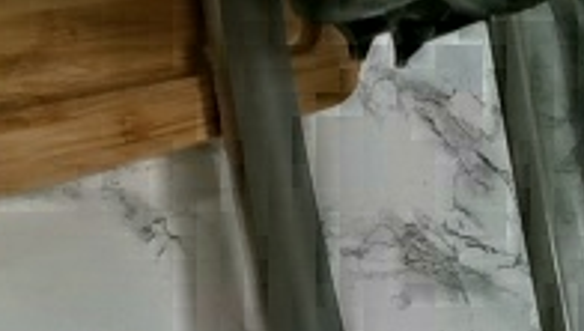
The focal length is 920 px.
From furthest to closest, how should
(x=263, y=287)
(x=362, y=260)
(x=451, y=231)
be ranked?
(x=451, y=231), (x=362, y=260), (x=263, y=287)

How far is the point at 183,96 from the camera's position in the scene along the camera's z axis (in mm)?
197

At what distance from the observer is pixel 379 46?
0.276 m

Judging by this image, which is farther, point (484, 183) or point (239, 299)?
point (484, 183)

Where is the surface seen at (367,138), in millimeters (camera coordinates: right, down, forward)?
(22, -8, 266)

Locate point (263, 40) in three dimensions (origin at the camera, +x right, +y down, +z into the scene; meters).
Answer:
(-0.006, -0.027, 0.199)

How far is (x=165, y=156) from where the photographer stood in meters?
0.215

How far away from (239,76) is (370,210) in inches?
3.13

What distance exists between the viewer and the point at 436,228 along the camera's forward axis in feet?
0.920

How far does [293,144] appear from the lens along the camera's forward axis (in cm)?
19.6

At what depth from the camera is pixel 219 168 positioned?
0.226m

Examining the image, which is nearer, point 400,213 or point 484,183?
point 400,213

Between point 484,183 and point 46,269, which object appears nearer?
point 46,269

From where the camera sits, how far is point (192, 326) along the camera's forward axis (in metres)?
0.211

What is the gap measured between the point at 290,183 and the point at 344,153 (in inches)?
2.64

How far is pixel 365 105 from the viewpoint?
268mm

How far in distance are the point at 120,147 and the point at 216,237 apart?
0.152ft

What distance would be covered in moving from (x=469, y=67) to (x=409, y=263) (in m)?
0.076

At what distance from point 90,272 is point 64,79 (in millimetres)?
44

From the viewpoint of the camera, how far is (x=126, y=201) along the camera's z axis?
0.205 meters

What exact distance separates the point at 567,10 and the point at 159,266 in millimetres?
203

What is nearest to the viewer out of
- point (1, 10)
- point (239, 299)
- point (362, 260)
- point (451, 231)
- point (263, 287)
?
point (1, 10)

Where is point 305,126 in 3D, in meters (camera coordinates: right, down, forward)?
(0.004, -0.010, 0.249)
